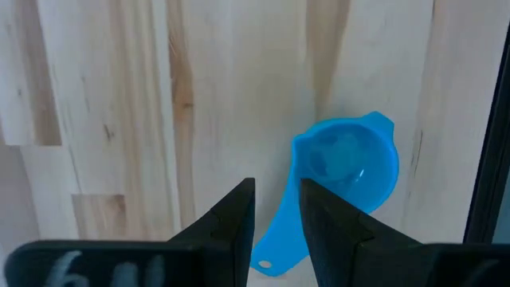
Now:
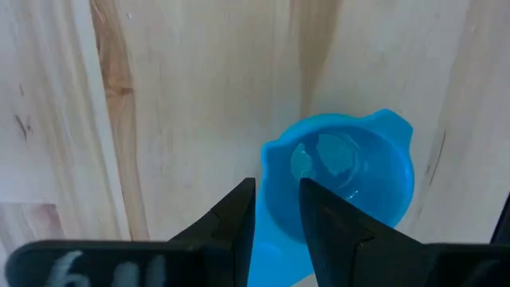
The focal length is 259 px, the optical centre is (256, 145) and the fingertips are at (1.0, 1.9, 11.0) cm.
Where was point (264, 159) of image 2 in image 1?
[294, 148]
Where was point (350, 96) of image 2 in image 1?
[351, 104]
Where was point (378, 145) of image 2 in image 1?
[373, 136]
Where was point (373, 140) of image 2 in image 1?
[369, 132]
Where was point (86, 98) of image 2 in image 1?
[158, 111]
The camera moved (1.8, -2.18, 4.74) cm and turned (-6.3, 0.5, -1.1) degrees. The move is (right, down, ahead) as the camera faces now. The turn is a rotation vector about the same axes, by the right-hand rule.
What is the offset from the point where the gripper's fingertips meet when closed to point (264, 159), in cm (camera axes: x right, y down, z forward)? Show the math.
Match in image 1: (294, 148)
Lens distortion: small
With the camera's turn undone = (294, 148) rotated by (6.3, -0.5, 1.1) degrees = (292, 120)
Shift in y = 120 − 159 = -39 px
Pixels from centre = 120 − 145 = -25 px
Depth = (focal length × move down − pixels from centre × move ahead) ÷ shift = (259 × (-2.18) − (-25) × 4.74) ÷ (-39) = (-564.62 − (-118.5)) ÷ (-39) = -446.12 ÷ (-39) = 11.4 cm
Right of the camera = (x − centre x) × depth ÷ focal length = (264 − 256) × 11.4 ÷ 259 = 0.4 cm
Down from the camera = (y − centre y) × depth ÷ focal length = (159 − 145) × 11.4 ÷ 259 = 0.6 cm
Offset = (right, down, depth) − fingertips = (0.4, 0.6, 11.4) − (1.0, 1.9, 11.0) = (-0.6, -1.3, 0.4) cm
Between the fingers? maybe
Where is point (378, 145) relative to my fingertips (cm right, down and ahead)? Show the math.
Match in image 1: (373, 136)
Lens distortion: small
With the camera's turn undone = (373, 136) rotated by (6.3, -0.5, 1.1) degrees = (372, 110)
Shift in y = 110 − 145 = -35 px
Pixels from centre = 110 − 145 = -35 px
Depth = (focal length × move down − pixels from centre × move ahead) ÷ shift = (259 × (-2.18) − (-35) × 4.74) ÷ (-35) = (-564.62 − (-165.9)) ÷ (-35) = -398.72 ÷ (-35) = 11.4 cm
Right of the camera = (x − centre x) × depth ÷ focal length = (378 − 256) × 11.4 ÷ 259 = 5.4 cm
Down from the camera = (y − centre y) × depth ÷ focal length = (145 − 145) × 11.4 ÷ 259 = 0.0 cm
Offset = (right, down, depth) − fingertips = (5.4, 0.0, 11.4) − (1.0, 1.9, 11.0) = (4.4, -1.9, 0.4) cm
Between the fingers? maybe
